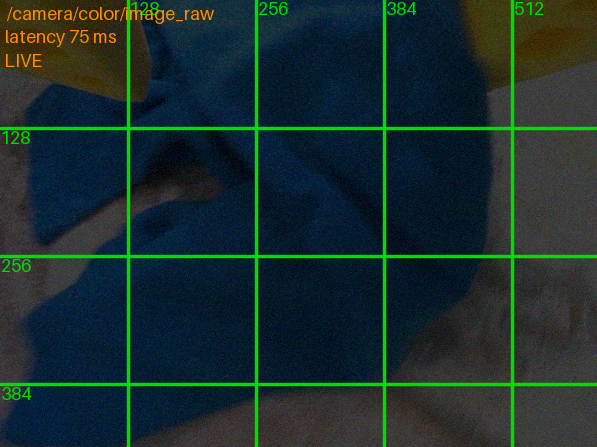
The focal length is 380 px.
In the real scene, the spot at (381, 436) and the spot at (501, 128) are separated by 13 cm, point to point.
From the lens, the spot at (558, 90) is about 14 cm away.
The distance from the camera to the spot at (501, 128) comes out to 15 cm.
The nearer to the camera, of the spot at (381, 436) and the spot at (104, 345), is the spot at (381, 436).
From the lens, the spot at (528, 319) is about 13 cm away.
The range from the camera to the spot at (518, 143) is 15 cm.
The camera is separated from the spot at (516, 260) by 14 cm.
